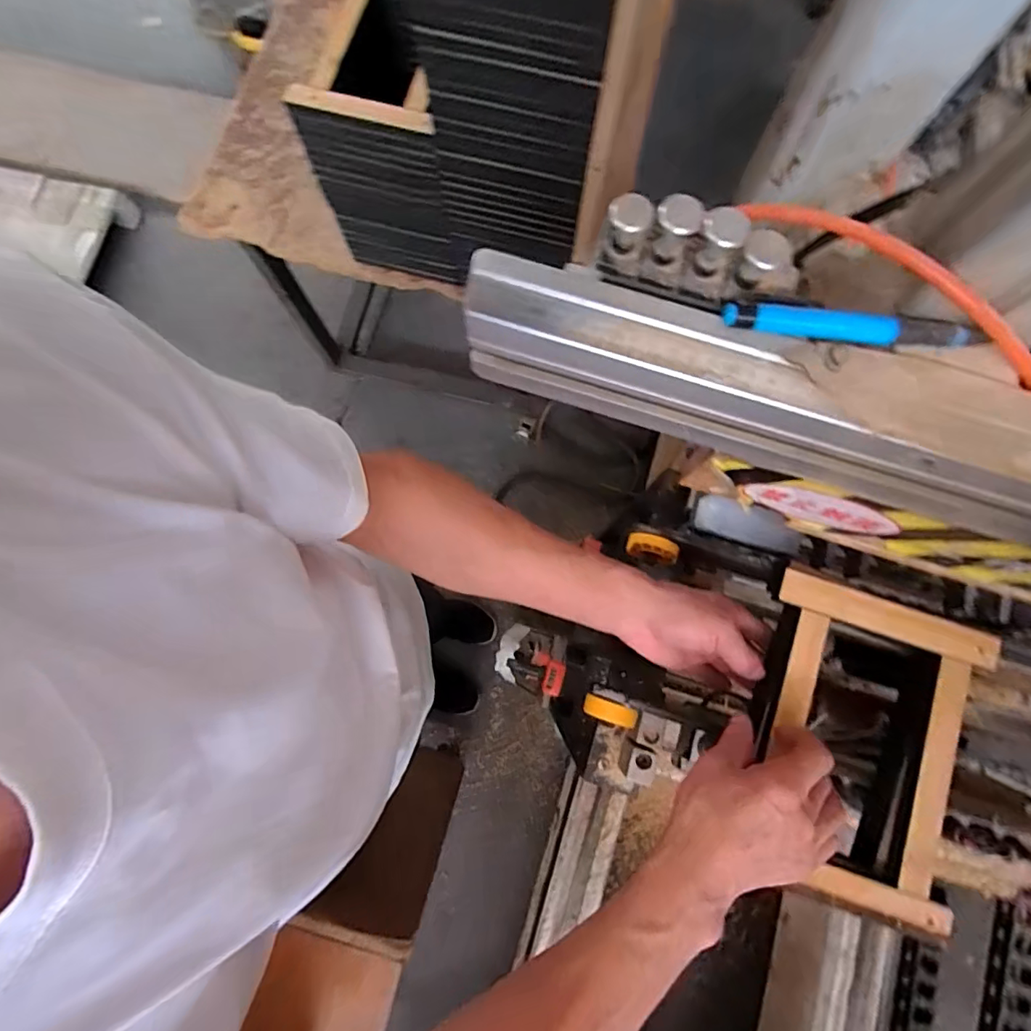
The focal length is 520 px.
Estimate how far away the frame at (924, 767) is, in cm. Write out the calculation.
Opposite edges: (883, 598), (883, 921)
Actual span across the view ≈ 26.4 cm
Apparent span = 921 - 598 = 323 px
Distance from the camera = focal length * actual span / apparent span = 520 * 26.4 / 323 = 42.5 cm
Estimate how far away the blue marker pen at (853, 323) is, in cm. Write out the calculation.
Opposite edges: (720, 314), (981, 341)
Actual span across the view ≈ 12.5 cm
Apparent span = sqrt((981 - 720)^2 + (341 - 314)^2) = 262 px
Distance from the camera = focal length * actual span / apparent span = 520 * 12.5 / 262 = 24.8 cm
